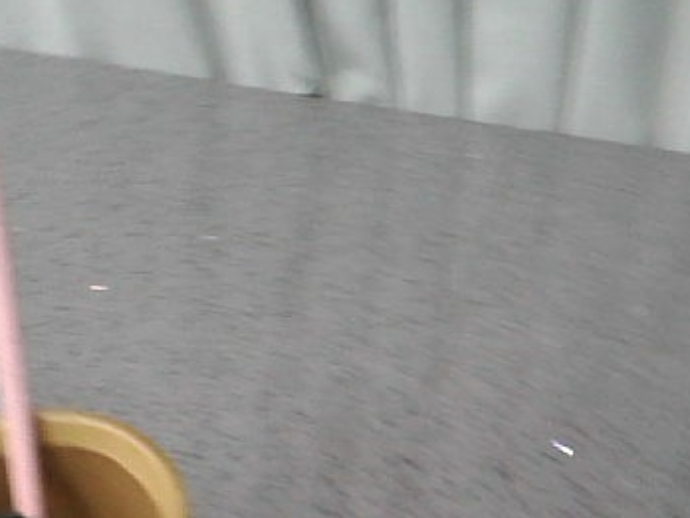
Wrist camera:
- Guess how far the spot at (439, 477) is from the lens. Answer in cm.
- 42.9 cm
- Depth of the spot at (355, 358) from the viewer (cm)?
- 49.5 cm
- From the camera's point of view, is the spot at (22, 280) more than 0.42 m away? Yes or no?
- yes
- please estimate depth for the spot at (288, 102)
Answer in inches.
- 28.8 in
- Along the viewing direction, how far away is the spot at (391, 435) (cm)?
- 44.9 cm
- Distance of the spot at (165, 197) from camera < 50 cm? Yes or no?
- no
